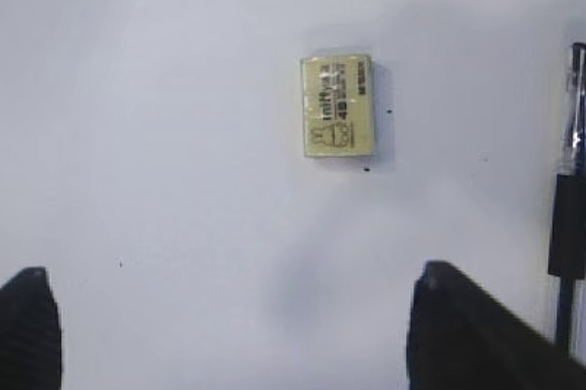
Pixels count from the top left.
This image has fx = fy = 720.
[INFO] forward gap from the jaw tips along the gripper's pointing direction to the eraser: 4.2 inches
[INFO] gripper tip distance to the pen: 5.3 inches
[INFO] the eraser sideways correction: right: 1.4 inches
